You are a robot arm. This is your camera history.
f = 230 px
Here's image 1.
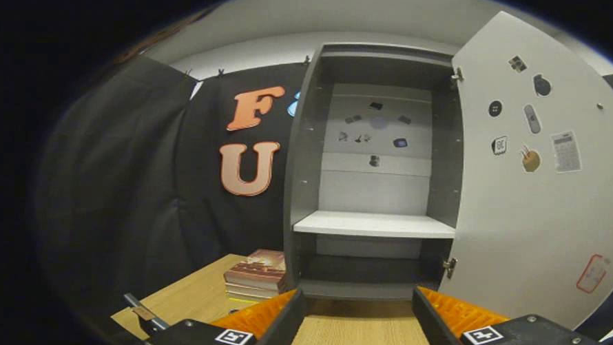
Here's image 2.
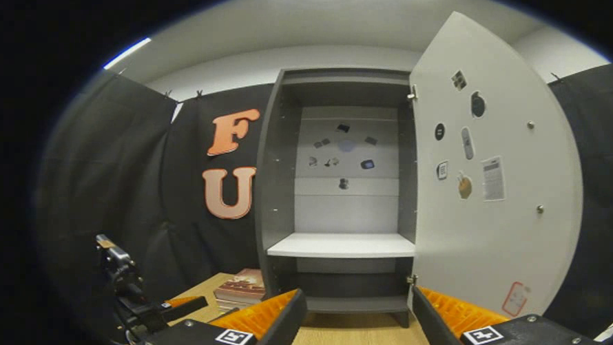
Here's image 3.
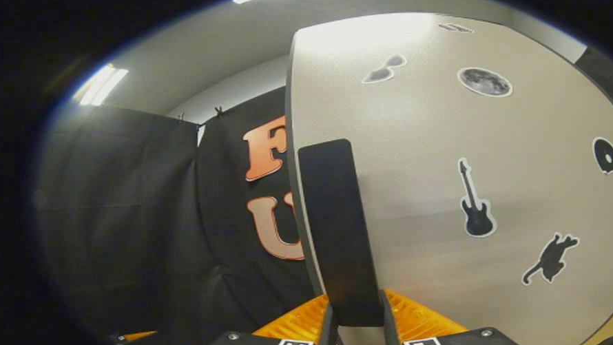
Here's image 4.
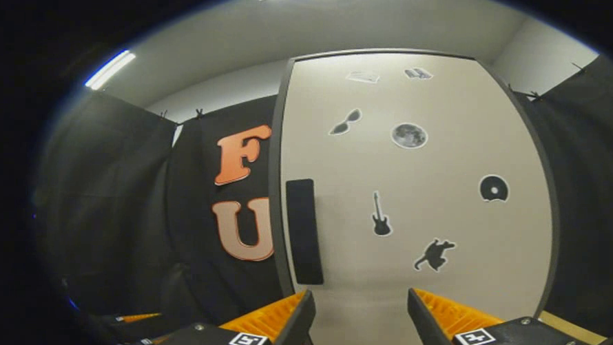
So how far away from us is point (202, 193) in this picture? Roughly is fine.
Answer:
Roughly 687 mm.
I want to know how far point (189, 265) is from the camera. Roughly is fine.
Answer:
Roughly 573 mm.
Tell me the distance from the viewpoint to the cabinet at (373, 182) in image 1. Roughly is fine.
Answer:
Roughly 685 mm.
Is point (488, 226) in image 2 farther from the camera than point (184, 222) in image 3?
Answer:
No.
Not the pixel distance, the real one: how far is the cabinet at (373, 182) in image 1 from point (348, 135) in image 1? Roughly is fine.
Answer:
Roughly 196 mm.
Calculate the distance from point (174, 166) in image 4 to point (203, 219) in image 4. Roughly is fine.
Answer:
Roughly 239 mm.
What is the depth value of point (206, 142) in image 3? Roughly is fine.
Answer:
Roughly 697 mm.
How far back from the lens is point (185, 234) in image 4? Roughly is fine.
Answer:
Roughly 620 mm.
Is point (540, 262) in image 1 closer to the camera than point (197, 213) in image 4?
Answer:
Yes.
